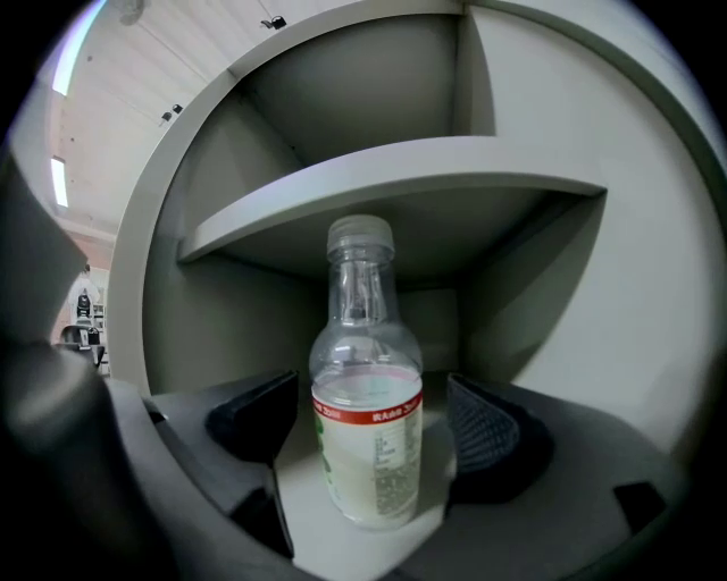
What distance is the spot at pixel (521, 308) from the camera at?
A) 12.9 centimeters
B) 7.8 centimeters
A) 12.9 centimeters
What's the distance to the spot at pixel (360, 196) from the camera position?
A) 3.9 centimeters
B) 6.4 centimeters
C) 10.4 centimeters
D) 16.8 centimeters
B) 6.4 centimeters
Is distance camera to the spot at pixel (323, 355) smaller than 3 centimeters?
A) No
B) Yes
A) No
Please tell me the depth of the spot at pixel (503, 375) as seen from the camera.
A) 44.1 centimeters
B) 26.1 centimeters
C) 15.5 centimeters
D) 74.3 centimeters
C) 15.5 centimeters
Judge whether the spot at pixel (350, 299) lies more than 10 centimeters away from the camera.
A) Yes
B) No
B) No
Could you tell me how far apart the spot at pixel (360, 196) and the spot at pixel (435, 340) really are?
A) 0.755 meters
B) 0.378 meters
B) 0.378 meters
